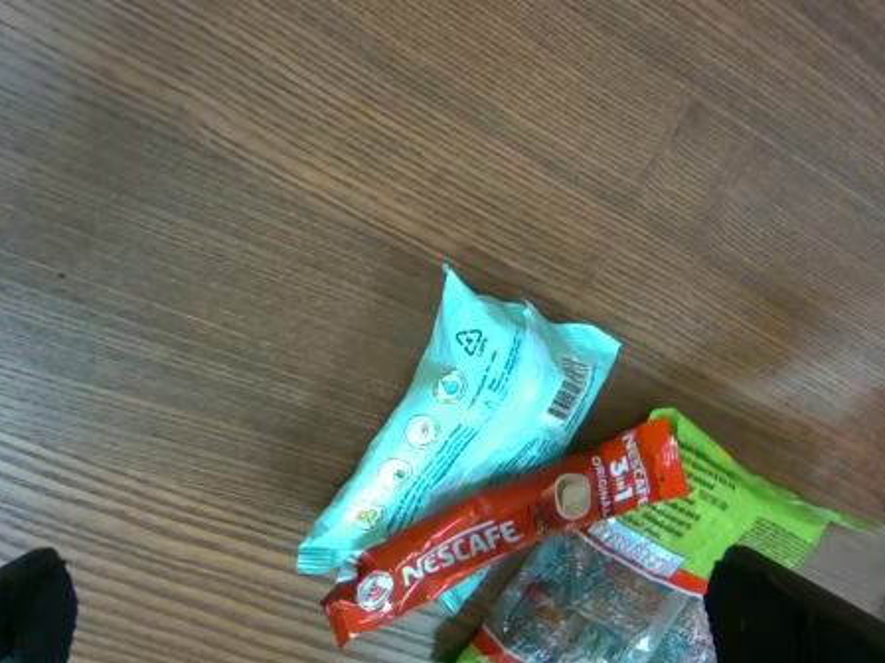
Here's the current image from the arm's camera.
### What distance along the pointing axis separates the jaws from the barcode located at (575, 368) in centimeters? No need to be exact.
approx. 14cm

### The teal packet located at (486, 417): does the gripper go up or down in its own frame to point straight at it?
down

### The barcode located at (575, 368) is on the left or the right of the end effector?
right

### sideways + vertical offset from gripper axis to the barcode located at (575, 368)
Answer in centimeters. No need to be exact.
right: 7cm, down: 4cm

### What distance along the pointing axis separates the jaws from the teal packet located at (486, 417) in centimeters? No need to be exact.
approx. 13cm

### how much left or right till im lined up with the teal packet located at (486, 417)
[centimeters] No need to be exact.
right: 3cm

